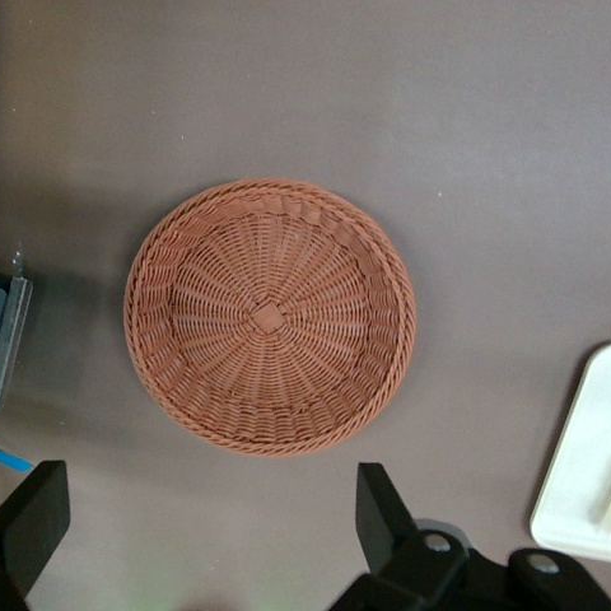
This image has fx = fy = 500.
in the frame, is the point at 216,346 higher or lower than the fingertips Higher
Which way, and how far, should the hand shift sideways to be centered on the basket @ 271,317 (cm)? Right: 3cm
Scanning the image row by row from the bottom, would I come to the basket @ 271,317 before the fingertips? No
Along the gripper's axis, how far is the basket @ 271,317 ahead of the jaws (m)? 0.37m
